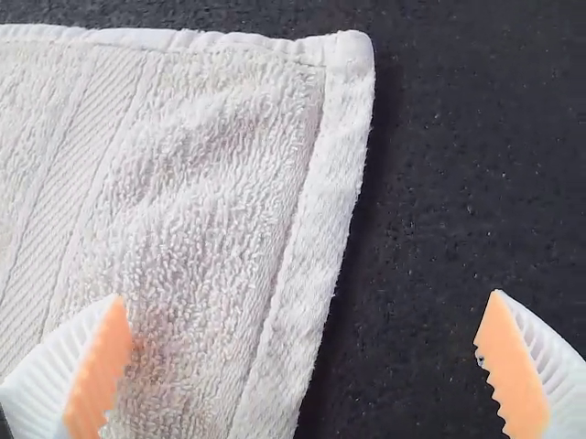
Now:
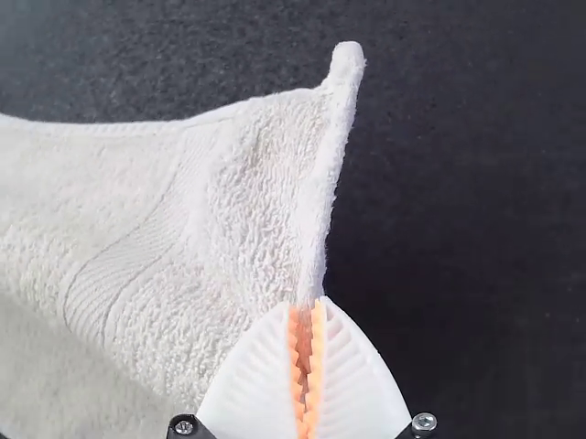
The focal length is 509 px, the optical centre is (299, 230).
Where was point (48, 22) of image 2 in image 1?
out of view
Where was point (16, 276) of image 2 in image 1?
out of view
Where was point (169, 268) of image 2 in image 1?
out of view
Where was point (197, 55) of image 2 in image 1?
out of view
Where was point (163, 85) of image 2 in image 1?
out of view
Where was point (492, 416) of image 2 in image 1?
out of view
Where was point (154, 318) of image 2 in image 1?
out of view
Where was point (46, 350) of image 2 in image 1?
out of view
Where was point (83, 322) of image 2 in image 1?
out of view
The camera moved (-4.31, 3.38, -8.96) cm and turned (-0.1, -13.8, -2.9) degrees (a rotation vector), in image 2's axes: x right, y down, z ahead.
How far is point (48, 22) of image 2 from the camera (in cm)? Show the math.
Match in image 1: out of view, so can't triangulate
Estimated depth ~ 33.3 cm
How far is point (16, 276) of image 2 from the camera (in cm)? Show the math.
Match in image 1: out of view, so can't triangulate
Estimated depth ~ 21.9 cm
